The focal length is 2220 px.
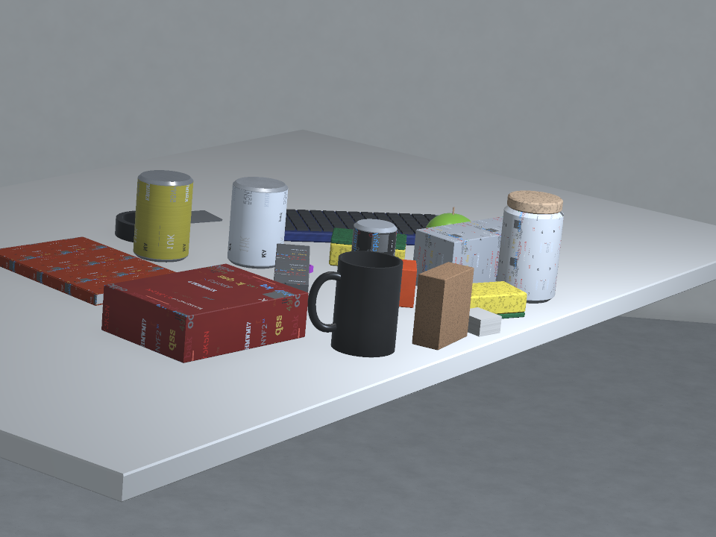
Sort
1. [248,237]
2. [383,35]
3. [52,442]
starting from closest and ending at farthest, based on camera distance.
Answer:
[52,442], [248,237], [383,35]

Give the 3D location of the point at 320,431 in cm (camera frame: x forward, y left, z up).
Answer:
(506.1, 8.6, -37.2)

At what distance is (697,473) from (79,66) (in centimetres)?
207.6

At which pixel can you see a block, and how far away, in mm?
(483,322), 2731 mm

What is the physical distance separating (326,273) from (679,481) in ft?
8.225

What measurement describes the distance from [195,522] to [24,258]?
1.709 metres

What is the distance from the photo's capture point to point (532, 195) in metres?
2.905

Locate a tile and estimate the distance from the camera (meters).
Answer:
(203, 217), 3.181 meters

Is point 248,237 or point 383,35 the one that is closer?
point 248,237

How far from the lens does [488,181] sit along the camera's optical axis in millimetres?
3582

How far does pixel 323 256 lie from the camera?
3041mm

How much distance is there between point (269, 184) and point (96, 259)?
254 mm

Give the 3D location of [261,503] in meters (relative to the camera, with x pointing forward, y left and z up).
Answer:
(4.596, 0.200, -0.488)

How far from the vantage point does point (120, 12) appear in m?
5.960

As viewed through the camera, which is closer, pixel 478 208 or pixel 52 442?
pixel 52 442

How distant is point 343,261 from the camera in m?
2.600

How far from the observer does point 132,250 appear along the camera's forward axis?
298.2 cm

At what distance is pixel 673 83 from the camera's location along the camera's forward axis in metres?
6.038

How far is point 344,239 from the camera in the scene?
9.804 feet
